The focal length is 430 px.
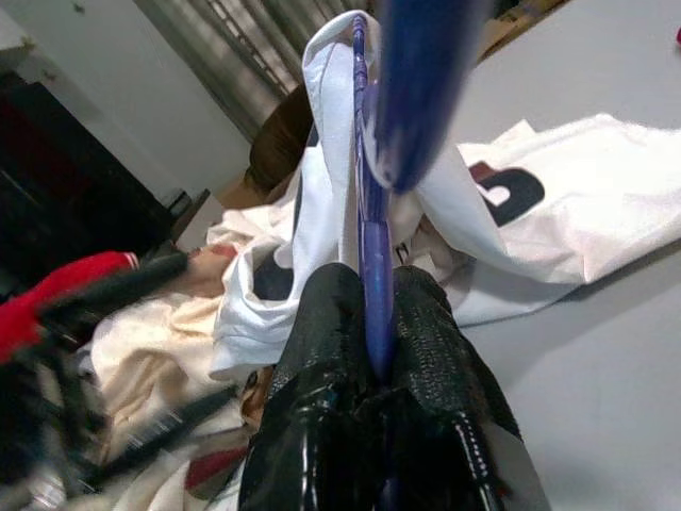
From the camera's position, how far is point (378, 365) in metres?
0.069

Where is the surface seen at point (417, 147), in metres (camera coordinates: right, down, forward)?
(0.014, -0.019, 0.078)

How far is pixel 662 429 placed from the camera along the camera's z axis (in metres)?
0.163

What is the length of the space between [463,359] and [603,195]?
0.862ft

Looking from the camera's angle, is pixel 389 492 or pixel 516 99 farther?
pixel 516 99

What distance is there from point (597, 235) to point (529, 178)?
0.091 meters

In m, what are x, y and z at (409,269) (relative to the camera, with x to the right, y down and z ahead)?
(0.014, 0.004, 0.088)

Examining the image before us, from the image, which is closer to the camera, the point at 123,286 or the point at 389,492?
the point at 389,492

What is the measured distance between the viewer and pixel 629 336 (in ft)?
0.647

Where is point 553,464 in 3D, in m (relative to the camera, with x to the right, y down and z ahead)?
(0.088, 0.088, 0.175)

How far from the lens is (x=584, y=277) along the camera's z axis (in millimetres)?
234

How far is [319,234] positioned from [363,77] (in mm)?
86

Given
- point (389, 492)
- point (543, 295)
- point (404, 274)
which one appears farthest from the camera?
point (543, 295)

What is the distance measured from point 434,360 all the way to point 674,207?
0.805ft

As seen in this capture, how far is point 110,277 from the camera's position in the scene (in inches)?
8.42

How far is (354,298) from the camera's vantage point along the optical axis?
77mm

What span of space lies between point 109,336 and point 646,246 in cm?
40.6

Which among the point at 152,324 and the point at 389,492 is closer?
the point at 389,492

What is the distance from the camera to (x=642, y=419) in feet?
0.555

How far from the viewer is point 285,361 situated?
0.068m

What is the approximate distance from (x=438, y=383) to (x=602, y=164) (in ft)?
0.991

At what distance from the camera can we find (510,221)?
0.308 meters

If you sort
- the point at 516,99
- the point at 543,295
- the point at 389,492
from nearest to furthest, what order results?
the point at 389,492
the point at 543,295
the point at 516,99
